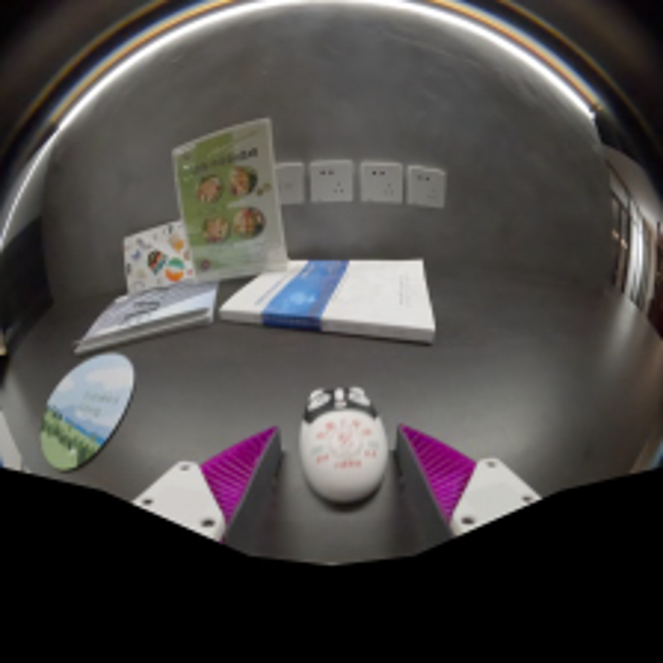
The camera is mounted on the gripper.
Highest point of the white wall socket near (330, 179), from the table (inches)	9
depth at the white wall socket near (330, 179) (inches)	18
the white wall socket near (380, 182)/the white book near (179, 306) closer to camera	white book
